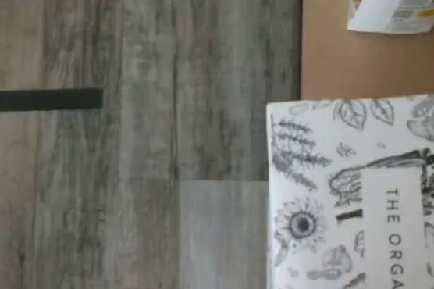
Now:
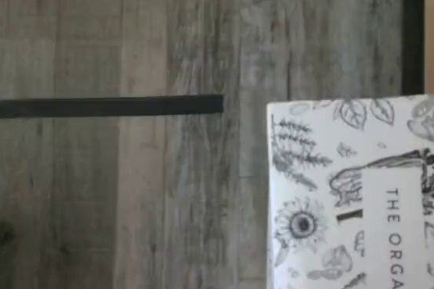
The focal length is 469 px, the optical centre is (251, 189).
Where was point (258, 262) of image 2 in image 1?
[138, 272]
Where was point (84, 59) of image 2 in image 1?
out of view
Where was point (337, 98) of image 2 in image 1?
[227, 94]
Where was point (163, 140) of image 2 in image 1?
[36, 138]
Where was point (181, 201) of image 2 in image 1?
[54, 205]
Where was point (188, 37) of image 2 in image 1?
[66, 25]
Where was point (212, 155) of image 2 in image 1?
[90, 155]
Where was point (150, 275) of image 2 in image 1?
[17, 287]
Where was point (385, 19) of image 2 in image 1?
[278, 11]
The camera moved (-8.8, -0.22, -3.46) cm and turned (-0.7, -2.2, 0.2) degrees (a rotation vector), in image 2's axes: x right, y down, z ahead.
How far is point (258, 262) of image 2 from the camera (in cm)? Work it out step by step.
In image 1: (138, 272)
Lens distortion: small
Corrected for the turn = (138, 272) rotated by (0.7, 2.2, -0.2) degrees = (157, 266)
Parallax in x = 157 - 258 = -101 px
Pixels from centre = 157 - 251 = -94 px
Depth = (focal length · move right - pixels from centre · move ahead) / parallax = (469 · (-8.8) - (-94) · (-3.46)) / (-101) = (-4127.2 - 325.24) / (-101) = -4452.44 / (-101) = 44.1 cm
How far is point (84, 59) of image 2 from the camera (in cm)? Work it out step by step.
In image 1: out of view, so can't triangulate
Depth by eye ≈ 46.8 cm
